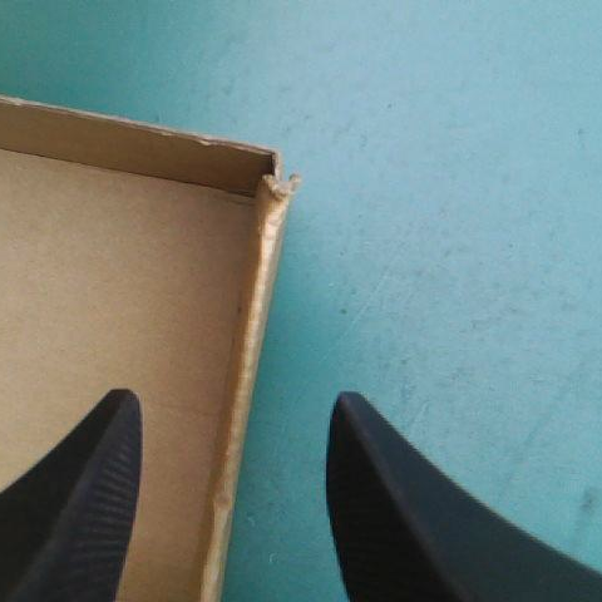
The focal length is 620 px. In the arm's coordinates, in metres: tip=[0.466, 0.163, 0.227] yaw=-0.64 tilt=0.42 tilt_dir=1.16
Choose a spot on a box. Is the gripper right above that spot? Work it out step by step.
Box: pixel (34, 257)
Going straight down, the gripper lands at: (261, 367)
Offset right in the image ≈ -0.096 m
Offset up in the image ≈ 0.044 m
Image right, in the arm's axes = (cos(yaw), sin(yaw)) = (cos(-0.64), sin(-0.64)) = (0.802, -0.597)
Image up, in the arm's axes = (-sin(yaw), cos(yaw)) = (0.597, 0.802)
Move = offset right × image right + offset up × image up = -0.096 × (0.802, -0.597) + 0.044 × (0.597, 0.802) = (-0.051, 0.093) m
New position = tip + move = (0.466, 0.163) + (-0.051, 0.093) = (0.415, 0.256) m
Length of the move = √((-0.051)² + 0.093²) = 0.106 m
Lined up (within 0.02 m)? 0.106 ≥ 0.02, so no
